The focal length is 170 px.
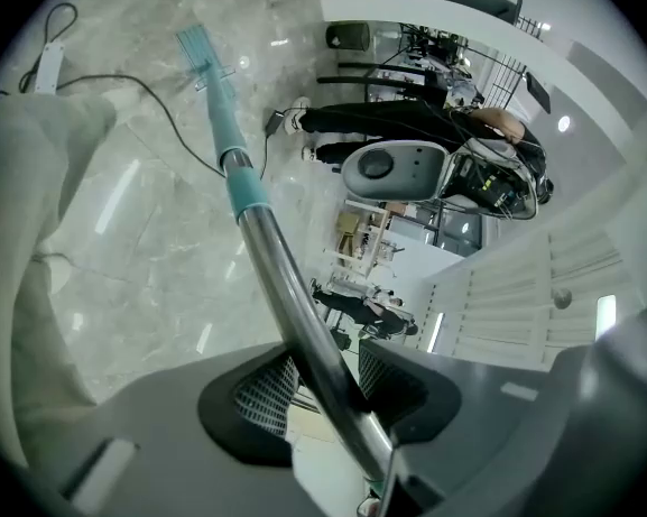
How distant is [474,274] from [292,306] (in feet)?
14.023

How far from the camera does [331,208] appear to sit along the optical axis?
216.5 cm

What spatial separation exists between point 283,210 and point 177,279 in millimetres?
802

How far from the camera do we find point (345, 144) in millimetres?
958

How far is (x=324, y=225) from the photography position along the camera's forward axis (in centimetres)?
215.2

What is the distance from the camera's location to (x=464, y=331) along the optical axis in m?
2.553

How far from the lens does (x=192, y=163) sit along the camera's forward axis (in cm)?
48.5

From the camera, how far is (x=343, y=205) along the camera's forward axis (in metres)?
2.647

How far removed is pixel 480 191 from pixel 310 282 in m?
2.153

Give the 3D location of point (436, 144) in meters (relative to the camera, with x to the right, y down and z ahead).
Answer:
(0.408, -0.421, 0.475)

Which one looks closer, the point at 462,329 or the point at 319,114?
the point at 319,114

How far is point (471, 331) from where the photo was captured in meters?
2.379

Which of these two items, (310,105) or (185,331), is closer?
(185,331)

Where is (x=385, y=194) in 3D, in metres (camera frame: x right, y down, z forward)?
(0.303, -0.318, 0.778)

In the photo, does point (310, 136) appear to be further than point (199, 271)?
Yes

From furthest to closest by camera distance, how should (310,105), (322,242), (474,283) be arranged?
(474,283) > (322,242) > (310,105)

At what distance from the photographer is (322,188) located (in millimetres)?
1681

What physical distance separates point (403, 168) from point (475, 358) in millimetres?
3284

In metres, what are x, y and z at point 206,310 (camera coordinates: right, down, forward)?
(-0.620, 0.271, 0.779)

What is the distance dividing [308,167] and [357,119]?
2.256 feet

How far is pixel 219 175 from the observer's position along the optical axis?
0.613 m

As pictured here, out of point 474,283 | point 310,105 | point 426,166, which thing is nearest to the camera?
point 426,166

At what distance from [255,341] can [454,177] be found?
6.067 ft
